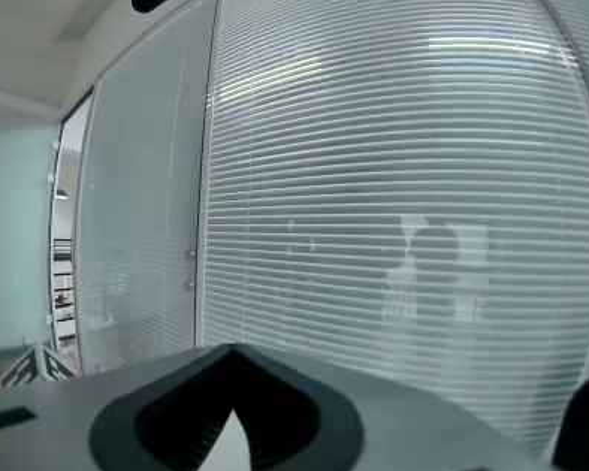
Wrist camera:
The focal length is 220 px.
**What is the true 3D distance from the spot at pixel column 159, row 165 to the spot at pixel column 313, row 81? I need it in inches.**
24.0 inches

**Looking at this photo, would you say the spot at pixel column 313, row 81 is nearer to the camera than the spot at pixel column 94, row 250? Write 1 for yes and 0 for no.**
1

**Looking at this photo, what's the depth of the spot at pixel column 325, row 41? I need it in inches.**
The camera is 20.7 inches from the spot at pixel column 325, row 41.

**How far off is the spot at pixel column 202, row 244 from whoever took this picture? I need it in inches.**
Around 25.1 inches.

**Given the spot at pixel column 88, row 361 and the spot at pixel column 159, row 165, return the one farther from the camera.**
The spot at pixel column 88, row 361 is the farther one.

